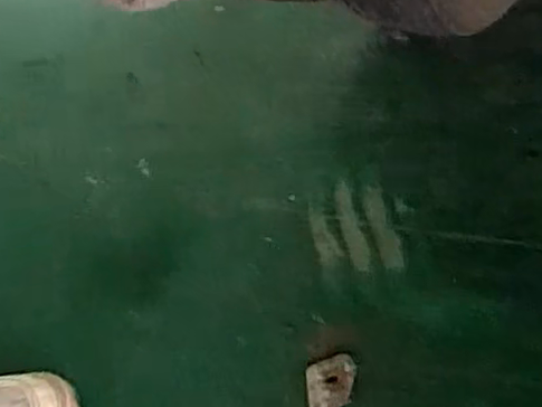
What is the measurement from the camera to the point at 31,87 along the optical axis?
1.079 m

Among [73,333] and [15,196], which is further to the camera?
[15,196]

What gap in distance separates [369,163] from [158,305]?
0.976 ft

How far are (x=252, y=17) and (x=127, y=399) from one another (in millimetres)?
697

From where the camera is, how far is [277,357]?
66.7 cm

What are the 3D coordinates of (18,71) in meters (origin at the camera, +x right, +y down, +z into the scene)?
(-0.392, -0.208, 1.109)

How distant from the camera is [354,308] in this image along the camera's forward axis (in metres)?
0.692

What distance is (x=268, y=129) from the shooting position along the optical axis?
93.7 centimetres

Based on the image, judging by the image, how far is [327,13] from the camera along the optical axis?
109.3 cm

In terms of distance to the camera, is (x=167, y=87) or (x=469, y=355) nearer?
(x=469, y=355)

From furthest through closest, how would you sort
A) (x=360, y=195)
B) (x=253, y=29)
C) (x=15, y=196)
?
(x=253, y=29)
(x=15, y=196)
(x=360, y=195)

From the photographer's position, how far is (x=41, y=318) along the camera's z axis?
0.739m

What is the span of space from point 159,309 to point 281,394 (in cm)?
16.8

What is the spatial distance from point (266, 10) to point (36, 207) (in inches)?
19.69

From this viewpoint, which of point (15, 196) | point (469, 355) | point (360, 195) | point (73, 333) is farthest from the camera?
point (15, 196)

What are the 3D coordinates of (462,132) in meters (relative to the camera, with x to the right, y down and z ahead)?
(0.240, -0.089, 0.857)

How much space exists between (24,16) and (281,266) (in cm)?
75.4

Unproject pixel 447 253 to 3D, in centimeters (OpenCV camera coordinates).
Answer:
(18.4, 5.1, 72.0)

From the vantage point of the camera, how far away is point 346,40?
1043mm

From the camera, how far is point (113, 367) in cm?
68.3

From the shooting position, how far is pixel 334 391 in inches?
24.24

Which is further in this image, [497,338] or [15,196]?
[15,196]

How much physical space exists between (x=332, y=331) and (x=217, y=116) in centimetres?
41.2
